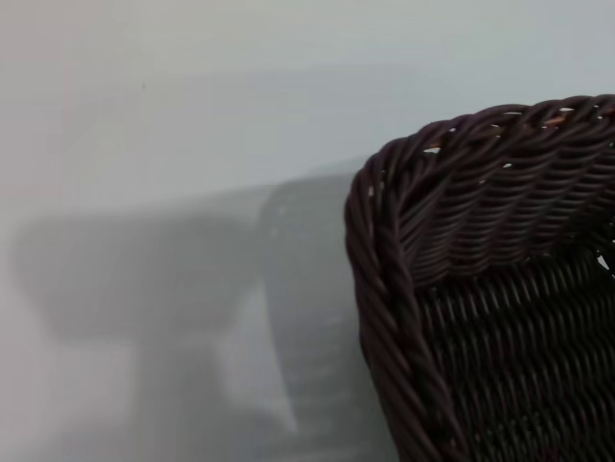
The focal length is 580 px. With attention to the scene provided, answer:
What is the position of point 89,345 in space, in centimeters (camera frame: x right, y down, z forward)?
(-10.4, 5.5, 29.0)

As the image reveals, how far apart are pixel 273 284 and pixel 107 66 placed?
0.16m

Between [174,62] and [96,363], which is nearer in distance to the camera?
[96,363]

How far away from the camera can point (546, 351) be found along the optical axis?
313 millimetres

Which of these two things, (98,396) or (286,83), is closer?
(98,396)

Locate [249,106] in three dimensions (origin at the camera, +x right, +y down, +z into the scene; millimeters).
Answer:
(-31, -77, 354)

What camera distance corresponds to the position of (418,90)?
0.38 metres

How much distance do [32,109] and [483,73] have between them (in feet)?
0.93

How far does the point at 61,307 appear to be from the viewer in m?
0.29

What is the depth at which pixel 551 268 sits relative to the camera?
13.12 inches

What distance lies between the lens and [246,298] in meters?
0.31

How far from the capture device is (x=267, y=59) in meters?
0.37

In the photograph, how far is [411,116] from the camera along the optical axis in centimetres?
37.4

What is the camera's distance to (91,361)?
287 mm

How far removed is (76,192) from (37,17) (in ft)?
0.37

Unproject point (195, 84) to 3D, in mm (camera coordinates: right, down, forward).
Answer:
(-63, -90, 352)

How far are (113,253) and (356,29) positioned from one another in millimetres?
215

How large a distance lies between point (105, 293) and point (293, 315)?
0.10 metres

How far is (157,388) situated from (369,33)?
0.26 metres

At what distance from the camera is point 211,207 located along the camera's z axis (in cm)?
32.7
